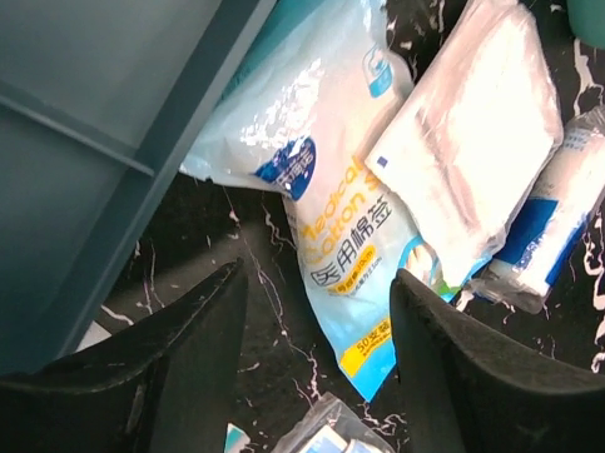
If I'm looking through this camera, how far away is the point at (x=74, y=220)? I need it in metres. Its depth is about 0.151 metres.
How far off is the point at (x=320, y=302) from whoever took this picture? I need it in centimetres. I'd say 18.3 centimetres.
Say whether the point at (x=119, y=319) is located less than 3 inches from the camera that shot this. No.
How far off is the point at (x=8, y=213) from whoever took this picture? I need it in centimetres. Approximately 14.2 centimetres.
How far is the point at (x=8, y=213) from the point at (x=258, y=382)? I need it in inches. They're about 4.6 inches apart.
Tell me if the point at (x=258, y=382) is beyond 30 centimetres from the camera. No.
